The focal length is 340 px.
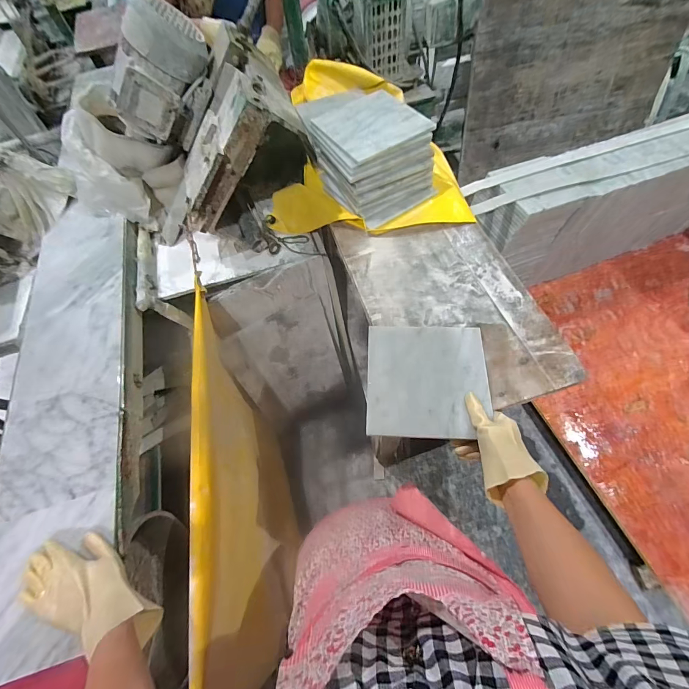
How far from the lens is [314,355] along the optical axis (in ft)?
3.55

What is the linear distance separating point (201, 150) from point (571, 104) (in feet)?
4.97

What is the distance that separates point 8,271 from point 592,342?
70.26 inches

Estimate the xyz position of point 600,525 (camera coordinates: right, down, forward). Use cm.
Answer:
(84.5, 59.8, 113.1)

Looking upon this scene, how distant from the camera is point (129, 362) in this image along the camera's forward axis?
0.68 meters

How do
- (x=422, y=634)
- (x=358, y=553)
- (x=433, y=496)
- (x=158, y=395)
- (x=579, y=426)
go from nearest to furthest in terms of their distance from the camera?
1. (x=422, y=634)
2. (x=358, y=553)
3. (x=158, y=395)
4. (x=579, y=426)
5. (x=433, y=496)

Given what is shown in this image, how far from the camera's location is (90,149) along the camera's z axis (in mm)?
798

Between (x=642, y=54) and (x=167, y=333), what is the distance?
6.446 feet

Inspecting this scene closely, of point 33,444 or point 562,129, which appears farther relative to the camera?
point 562,129

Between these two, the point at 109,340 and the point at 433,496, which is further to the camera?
the point at 433,496

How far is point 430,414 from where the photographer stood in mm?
554

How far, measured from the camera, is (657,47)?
1.27 m

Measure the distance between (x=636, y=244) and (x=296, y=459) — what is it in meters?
1.55

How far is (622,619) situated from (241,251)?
2.948ft

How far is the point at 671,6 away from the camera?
1.18 m

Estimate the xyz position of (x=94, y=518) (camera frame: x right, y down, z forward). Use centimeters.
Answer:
(-37.8, 26.2, 51.6)

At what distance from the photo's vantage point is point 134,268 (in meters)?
0.82

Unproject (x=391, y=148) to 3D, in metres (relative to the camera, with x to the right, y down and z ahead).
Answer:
(0.100, -0.412, 0.721)

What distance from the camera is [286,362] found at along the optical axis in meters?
1.04

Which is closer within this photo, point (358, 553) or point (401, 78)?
point (358, 553)

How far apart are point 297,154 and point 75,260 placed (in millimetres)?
598

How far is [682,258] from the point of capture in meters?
1.30

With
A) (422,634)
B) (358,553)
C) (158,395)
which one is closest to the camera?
(422,634)
